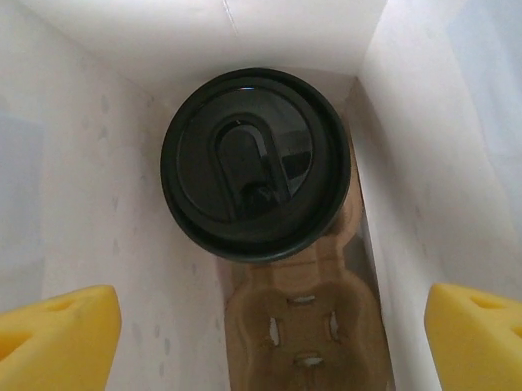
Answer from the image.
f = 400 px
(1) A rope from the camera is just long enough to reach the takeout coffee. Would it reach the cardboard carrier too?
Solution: No.
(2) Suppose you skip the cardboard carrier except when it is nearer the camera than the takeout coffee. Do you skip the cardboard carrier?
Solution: Yes.
